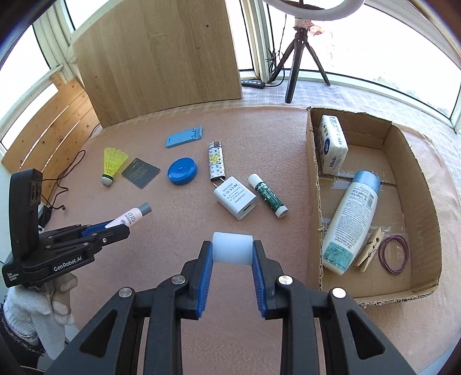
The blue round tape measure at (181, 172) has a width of 4.9 cm.
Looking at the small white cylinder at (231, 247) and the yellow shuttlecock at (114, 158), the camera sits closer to the small white cylinder.
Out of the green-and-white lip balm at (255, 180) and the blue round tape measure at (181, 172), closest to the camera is the green-and-white lip balm.
